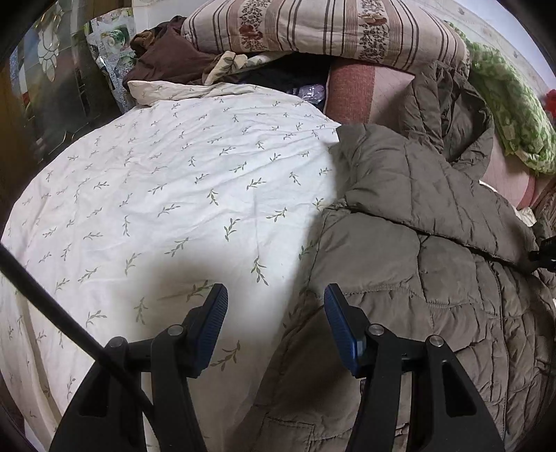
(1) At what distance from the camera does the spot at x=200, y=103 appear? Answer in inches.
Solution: ~16.1 in
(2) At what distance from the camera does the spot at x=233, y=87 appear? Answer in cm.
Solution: ~43.3 cm
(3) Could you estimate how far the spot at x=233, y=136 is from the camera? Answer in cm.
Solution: ~32.5 cm
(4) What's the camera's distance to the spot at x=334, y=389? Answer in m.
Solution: ~0.097 m
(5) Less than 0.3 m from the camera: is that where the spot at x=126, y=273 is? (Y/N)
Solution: Y
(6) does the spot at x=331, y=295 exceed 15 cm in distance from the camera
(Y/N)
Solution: N
